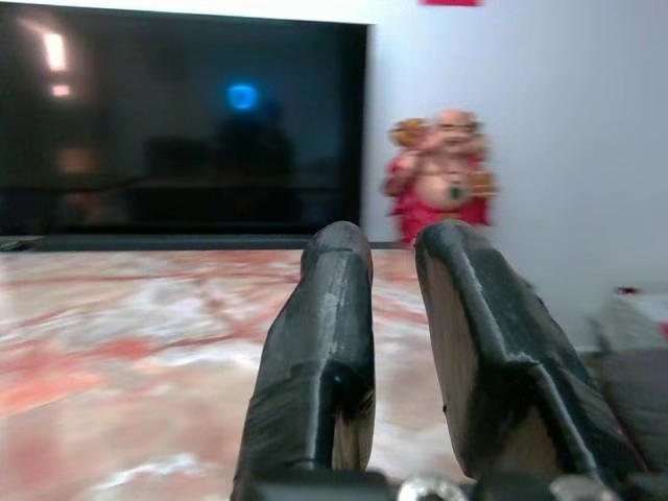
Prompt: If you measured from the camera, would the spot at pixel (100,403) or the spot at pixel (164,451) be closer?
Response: The spot at pixel (164,451).

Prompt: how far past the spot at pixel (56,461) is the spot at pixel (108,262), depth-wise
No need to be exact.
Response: About 499mm.

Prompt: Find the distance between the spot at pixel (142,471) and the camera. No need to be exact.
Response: About 292mm.

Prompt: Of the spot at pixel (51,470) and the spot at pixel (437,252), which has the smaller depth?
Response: The spot at pixel (437,252).

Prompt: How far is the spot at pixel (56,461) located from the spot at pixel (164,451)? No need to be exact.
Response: About 73mm.

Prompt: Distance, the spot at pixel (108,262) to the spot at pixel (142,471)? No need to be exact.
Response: About 602mm.

